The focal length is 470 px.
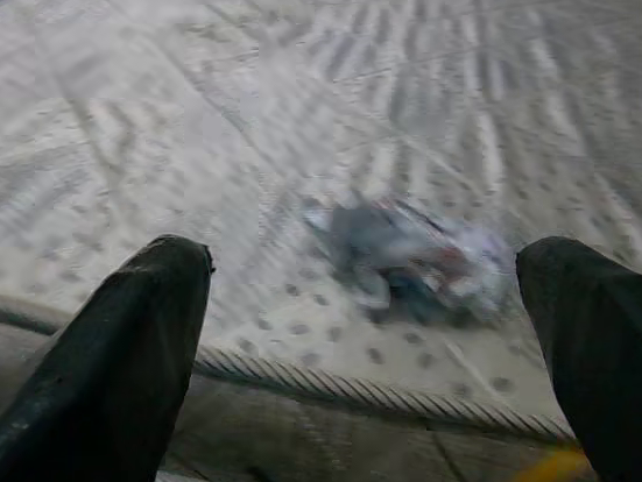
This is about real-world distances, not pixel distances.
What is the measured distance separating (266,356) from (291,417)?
0.027m

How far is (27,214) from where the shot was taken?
0.903 ft

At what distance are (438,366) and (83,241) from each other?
19.6 centimetres

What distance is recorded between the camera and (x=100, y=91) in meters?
0.393

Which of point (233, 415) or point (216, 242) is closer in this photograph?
point (233, 415)

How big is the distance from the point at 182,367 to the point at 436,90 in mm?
376

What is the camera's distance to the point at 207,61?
0.442 metres

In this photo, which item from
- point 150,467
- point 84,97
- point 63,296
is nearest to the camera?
point 150,467

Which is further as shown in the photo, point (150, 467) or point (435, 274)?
point (435, 274)

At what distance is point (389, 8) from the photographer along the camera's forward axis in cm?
57.5

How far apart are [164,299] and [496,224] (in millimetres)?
237

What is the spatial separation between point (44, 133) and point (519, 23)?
1.693 ft

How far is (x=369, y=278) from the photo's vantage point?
0.222 metres

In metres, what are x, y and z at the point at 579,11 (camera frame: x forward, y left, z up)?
(0.597, -0.339, 0.301)

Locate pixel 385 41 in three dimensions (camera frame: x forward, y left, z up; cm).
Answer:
(49.0, -6.8, 21.1)

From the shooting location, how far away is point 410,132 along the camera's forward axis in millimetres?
350

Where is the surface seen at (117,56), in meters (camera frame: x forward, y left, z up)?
(0.449, 0.195, 0.177)

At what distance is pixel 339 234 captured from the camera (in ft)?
0.754

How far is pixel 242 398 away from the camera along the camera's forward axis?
203mm

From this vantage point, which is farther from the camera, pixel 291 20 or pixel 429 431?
pixel 291 20

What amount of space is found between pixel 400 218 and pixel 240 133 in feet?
0.541

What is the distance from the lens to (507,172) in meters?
0.313

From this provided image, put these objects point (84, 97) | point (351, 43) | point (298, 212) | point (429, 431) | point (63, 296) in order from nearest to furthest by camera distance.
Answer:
point (429, 431) < point (63, 296) < point (298, 212) < point (84, 97) < point (351, 43)
